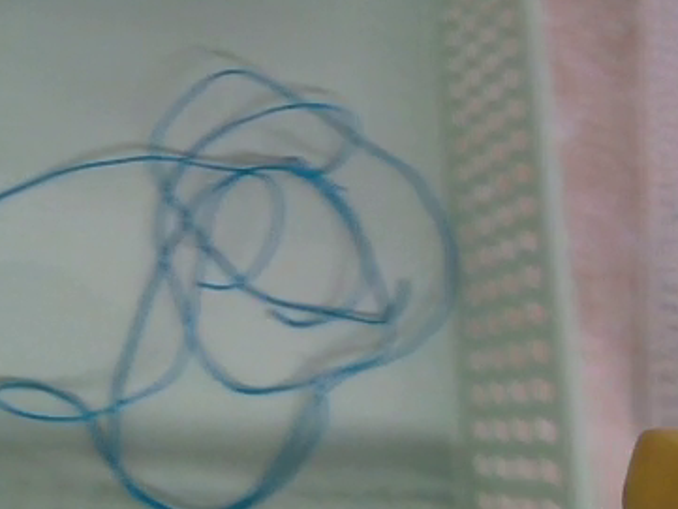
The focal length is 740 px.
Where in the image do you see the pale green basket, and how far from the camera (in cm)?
[511, 111], 32.6 cm

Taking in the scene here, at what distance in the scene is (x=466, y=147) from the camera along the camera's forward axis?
0.361 meters

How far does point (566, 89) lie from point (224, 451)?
0.263 meters

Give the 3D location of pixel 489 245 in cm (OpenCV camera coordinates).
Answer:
(6.6, -0.5, 33.9)

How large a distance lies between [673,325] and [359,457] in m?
0.164

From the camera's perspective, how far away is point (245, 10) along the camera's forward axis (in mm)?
368

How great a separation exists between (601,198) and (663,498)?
32.9 centimetres

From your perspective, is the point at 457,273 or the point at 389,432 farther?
the point at 457,273

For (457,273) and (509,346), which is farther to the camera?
(457,273)

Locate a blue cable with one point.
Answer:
[260,297]

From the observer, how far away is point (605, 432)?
37.3cm

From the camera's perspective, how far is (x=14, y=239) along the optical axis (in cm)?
31.0

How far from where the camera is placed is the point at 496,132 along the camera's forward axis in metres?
0.338

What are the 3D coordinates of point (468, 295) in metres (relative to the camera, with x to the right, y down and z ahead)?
(0.059, 0.018, 0.353)

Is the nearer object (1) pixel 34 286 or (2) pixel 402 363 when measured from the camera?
(1) pixel 34 286

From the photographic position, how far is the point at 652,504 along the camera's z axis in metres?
0.098

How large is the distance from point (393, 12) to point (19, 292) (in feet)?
0.780

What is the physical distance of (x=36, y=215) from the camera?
31.5 cm

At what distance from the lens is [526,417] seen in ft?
1.004
